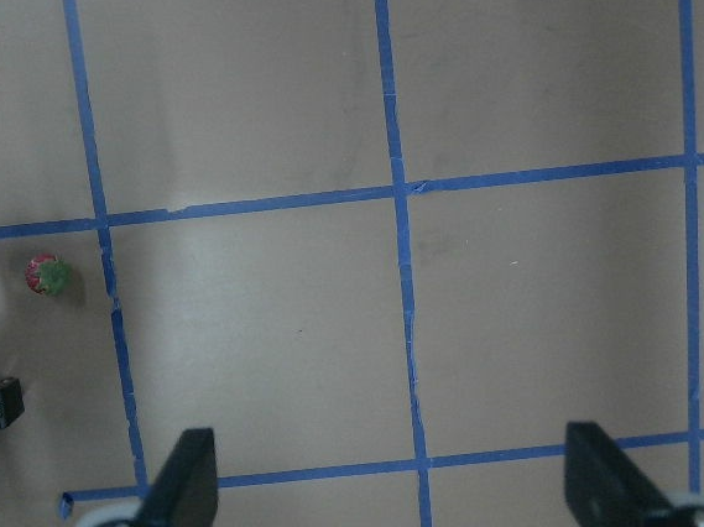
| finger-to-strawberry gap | 37.8 cm. |
